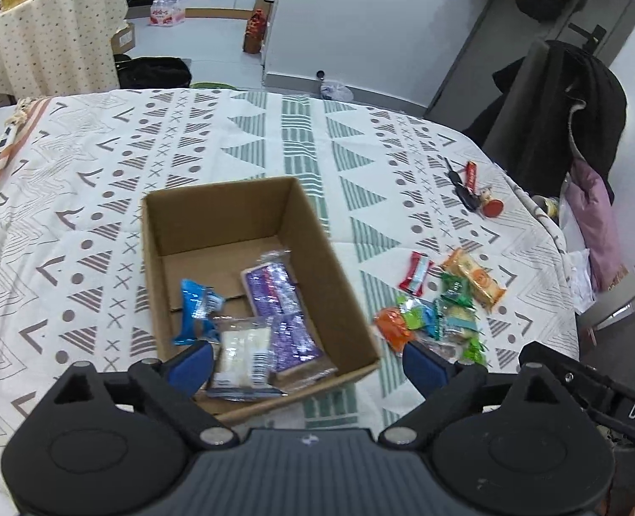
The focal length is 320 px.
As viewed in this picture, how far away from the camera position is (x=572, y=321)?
407 mm

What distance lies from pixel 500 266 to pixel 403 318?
0.816 ft

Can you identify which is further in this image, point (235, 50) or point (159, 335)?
point (235, 50)

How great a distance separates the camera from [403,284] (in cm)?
38.8

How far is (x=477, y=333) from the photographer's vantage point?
0.355 meters

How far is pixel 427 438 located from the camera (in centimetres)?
5.8

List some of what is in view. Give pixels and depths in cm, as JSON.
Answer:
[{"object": "blue packet", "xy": [197, 310], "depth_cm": 27.0}, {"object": "open cardboard box", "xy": [304, 223], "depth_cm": 30.7}, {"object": "red fob", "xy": [471, 173], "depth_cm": 55.7}, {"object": "purple packet", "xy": [278, 299], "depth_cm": 29.8}]

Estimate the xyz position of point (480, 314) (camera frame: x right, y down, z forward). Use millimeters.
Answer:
(234, 78, 401)

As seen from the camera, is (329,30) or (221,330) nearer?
(221,330)

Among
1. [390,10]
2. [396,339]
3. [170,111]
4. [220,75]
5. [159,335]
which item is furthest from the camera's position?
[220,75]

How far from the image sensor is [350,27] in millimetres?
1202

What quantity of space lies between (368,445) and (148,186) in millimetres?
433

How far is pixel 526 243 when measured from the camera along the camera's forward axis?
1.602 ft

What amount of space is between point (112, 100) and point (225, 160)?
31.4 cm

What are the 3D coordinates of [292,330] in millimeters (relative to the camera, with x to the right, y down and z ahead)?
(-23, 67, 285)

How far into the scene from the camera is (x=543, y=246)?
18.57 inches

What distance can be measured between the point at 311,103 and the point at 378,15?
41.93 inches

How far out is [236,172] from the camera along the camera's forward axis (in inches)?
17.07
